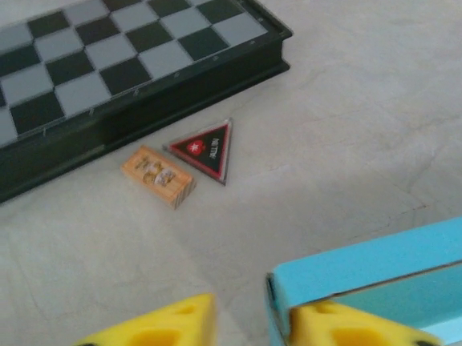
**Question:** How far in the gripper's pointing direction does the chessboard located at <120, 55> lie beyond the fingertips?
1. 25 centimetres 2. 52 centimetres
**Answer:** 1. 25 centimetres

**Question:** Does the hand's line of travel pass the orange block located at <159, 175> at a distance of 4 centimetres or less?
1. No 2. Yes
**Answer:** 1. No

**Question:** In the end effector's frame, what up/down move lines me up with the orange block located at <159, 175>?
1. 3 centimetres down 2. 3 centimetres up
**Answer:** 1. 3 centimetres down

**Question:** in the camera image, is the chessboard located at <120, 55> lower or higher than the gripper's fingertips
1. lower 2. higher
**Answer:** 2. higher

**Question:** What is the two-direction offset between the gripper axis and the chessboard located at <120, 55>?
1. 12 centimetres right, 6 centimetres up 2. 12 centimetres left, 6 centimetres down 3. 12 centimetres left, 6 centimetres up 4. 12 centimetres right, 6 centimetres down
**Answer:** 3. 12 centimetres left, 6 centimetres up

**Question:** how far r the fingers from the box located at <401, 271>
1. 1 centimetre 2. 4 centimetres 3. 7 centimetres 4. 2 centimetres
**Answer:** 2. 4 centimetres

